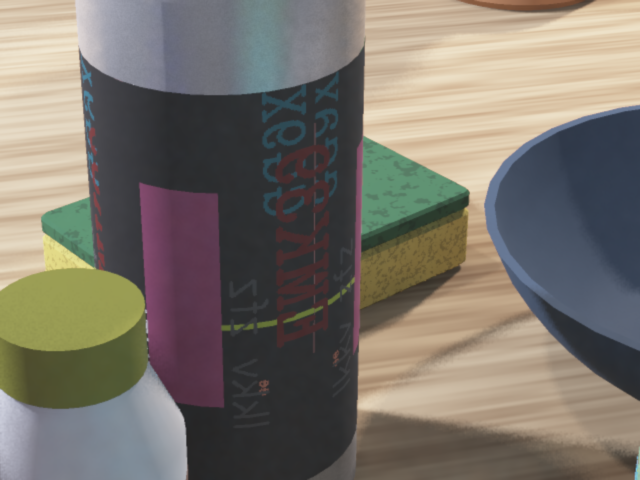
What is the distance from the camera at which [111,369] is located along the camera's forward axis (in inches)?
11.78

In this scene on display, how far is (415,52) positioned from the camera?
664 mm

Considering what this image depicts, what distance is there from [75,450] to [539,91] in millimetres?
369

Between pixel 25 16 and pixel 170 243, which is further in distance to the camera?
pixel 25 16

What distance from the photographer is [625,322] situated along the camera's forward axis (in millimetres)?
475

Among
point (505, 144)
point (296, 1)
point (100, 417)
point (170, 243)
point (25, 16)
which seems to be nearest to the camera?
point (100, 417)

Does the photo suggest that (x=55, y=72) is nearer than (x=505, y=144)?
No

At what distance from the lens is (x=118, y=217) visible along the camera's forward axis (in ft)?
1.180

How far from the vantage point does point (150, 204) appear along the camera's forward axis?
1.152 feet

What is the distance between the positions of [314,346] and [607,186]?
0.540 ft

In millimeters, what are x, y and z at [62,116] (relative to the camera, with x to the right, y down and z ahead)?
(-98, -47, 608)

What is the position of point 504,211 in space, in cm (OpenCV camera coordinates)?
(5.3, -0.8, 46.1)

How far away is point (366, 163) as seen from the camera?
515mm

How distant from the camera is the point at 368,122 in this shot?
1.985 feet

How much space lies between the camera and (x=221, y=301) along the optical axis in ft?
1.178

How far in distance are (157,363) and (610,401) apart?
142mm

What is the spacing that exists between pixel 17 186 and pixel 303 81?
24.2 centimetres

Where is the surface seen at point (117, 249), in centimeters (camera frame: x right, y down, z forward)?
(-4.6, 0.2, 36.5)

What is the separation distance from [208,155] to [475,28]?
1.199ft

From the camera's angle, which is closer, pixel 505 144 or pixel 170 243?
pixel 170 243

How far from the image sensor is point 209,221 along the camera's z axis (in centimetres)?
34.9

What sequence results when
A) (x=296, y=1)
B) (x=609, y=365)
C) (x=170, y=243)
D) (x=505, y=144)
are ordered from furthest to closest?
(x=505, y=144)
(x=609, y=365)
(x=170, y=243)
(x=296, y=1)
